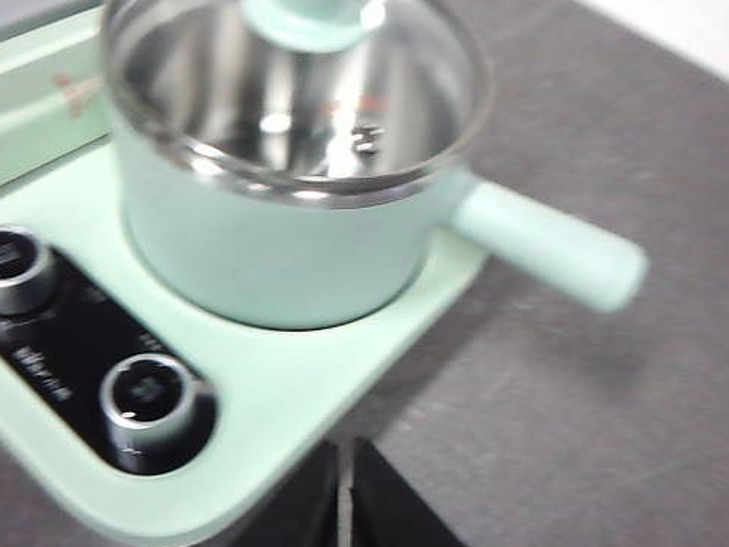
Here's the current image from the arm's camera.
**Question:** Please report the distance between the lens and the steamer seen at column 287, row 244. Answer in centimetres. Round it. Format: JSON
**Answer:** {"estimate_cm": 25}

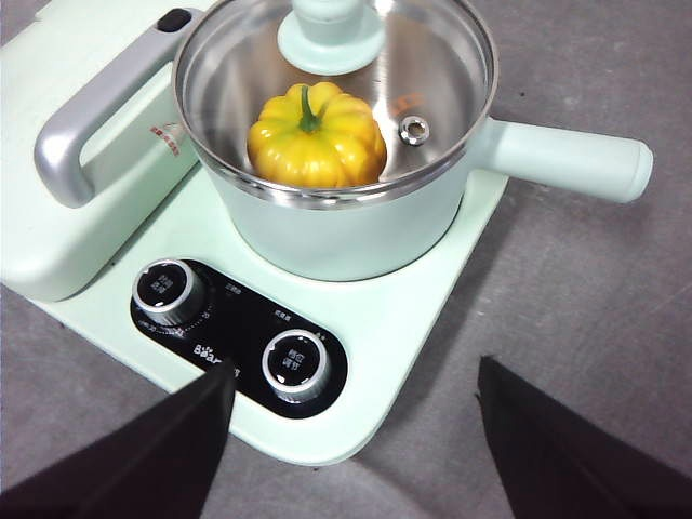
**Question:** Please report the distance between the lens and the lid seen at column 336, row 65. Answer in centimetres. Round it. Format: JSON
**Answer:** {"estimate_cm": 21}

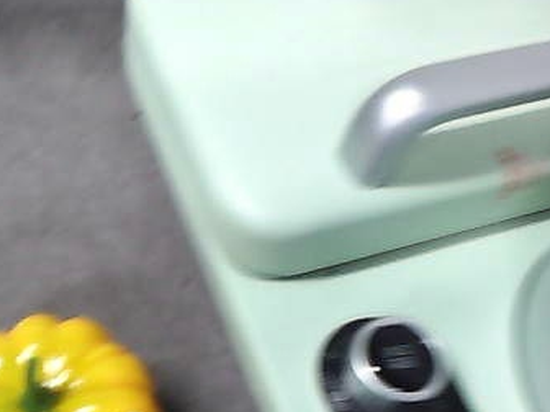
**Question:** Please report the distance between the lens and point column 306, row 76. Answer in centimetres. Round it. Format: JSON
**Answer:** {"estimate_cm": 31}

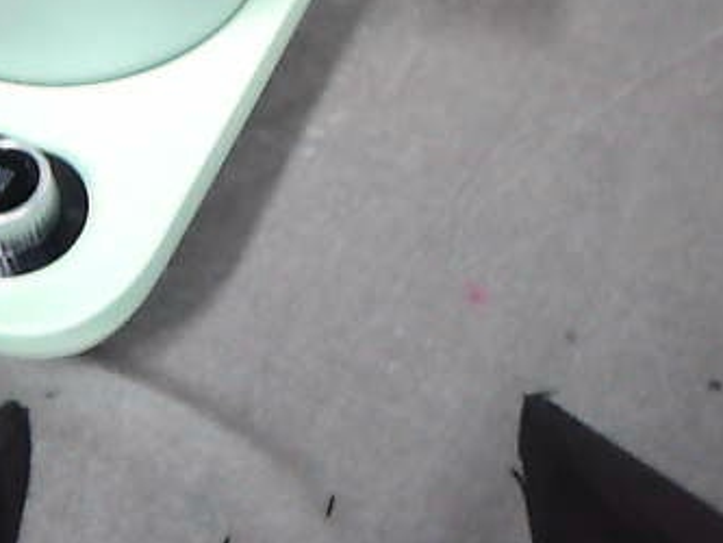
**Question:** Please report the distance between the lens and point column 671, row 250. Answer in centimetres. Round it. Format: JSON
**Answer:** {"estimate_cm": 40}

